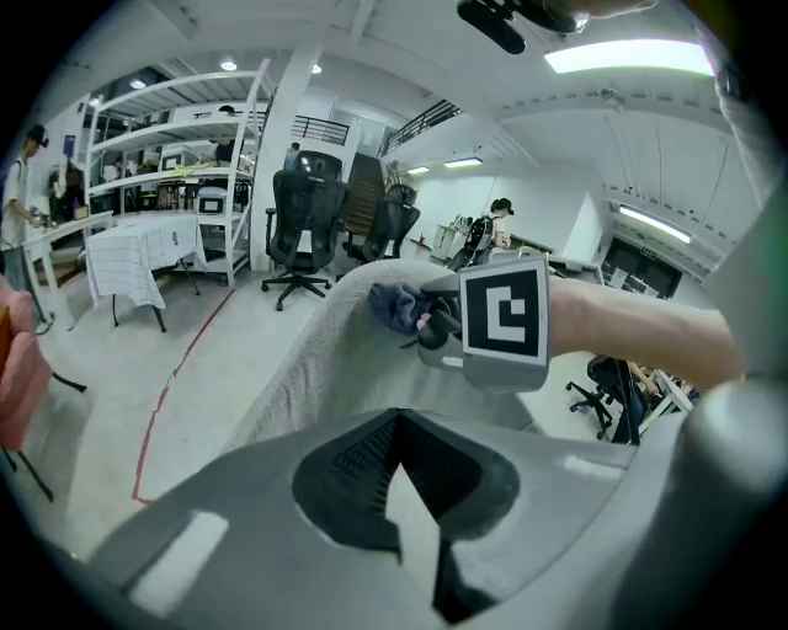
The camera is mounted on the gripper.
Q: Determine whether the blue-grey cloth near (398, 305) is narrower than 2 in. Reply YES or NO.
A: NO.
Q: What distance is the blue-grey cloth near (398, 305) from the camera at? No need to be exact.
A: 8 in.
